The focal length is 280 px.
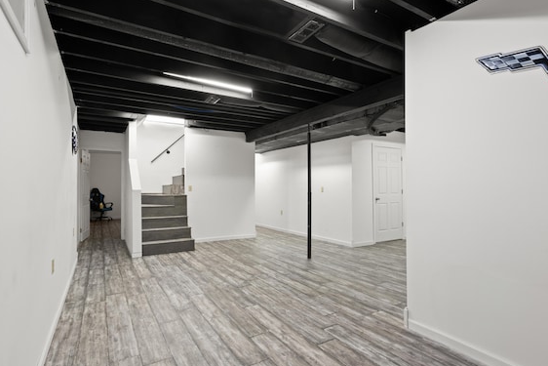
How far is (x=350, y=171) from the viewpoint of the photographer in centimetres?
610

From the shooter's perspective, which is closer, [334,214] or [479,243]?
[479,243]

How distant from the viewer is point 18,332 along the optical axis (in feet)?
4.34

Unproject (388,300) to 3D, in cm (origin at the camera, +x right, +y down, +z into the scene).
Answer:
(128, 132, 316)

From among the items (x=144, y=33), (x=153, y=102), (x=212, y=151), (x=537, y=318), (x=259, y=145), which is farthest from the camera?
(x=259, y=145)

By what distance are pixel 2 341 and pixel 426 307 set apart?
2790 millimetres

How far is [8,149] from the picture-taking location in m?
1.22

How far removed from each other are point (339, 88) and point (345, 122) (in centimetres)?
141

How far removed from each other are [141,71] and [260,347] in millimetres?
3212

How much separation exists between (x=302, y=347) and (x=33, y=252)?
2.00 metres

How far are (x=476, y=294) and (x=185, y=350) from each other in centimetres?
222

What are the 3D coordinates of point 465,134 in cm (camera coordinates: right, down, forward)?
(144, -37, 219)

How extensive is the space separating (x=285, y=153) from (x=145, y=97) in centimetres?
470

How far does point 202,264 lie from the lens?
4394mm

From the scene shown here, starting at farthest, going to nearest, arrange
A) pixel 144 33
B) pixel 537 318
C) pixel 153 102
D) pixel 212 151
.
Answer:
1. pixel 212 151
2. pixel 153 102
3. pixel 144 33
4. pixel 537 318

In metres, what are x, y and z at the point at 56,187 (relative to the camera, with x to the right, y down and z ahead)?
(-1.96, 0.04, 2.39)

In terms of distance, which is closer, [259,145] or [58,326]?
[58,326]

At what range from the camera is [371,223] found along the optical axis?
6310 millimetres

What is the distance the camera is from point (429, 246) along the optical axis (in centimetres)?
239

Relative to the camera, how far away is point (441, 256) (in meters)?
2.31

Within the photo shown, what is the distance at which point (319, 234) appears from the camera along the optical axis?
690cm

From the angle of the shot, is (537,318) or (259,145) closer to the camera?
(537,318)

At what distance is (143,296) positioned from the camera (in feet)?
10.2
